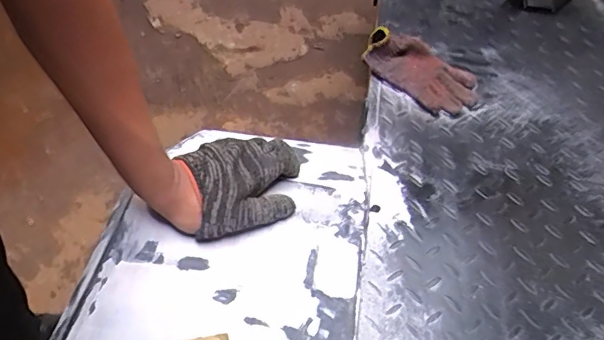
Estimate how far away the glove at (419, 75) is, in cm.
79.0
